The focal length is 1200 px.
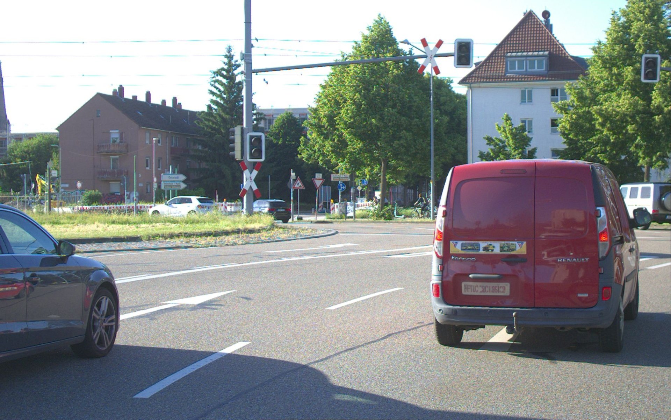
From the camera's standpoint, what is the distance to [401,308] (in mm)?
14711

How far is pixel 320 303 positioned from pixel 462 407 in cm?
686

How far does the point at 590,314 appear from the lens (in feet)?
33.3

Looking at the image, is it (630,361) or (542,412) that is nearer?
(542,412)

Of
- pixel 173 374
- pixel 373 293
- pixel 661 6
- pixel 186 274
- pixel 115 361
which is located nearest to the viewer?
pixel 173 374

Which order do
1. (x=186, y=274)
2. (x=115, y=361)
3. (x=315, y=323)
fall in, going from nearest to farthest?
1. (x=115, y=361)
2. (x=315, y=323)
3. (x=186, y=274)

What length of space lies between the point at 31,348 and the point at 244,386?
1638 mm

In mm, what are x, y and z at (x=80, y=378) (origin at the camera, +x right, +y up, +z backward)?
(-1993, -1354, -9432)

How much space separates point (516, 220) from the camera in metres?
10.3

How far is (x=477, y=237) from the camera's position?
1045 centimetres

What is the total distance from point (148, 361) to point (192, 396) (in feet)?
5.61

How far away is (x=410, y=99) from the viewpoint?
7068 centimetres

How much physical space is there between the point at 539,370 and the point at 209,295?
6974mm

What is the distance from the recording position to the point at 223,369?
32.8ft

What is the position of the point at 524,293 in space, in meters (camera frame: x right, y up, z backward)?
(1.64, -0.75, -10.29)

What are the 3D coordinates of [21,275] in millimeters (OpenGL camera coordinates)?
(-2311, -512, -8878)

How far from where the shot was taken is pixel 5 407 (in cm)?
830

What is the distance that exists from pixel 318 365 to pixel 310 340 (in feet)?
4.80

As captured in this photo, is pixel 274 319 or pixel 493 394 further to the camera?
pixel 274 319

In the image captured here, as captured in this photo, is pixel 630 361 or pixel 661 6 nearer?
pixel 630 361

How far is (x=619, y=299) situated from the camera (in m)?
9.94

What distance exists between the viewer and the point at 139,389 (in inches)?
360

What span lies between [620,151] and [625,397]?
52218 mm
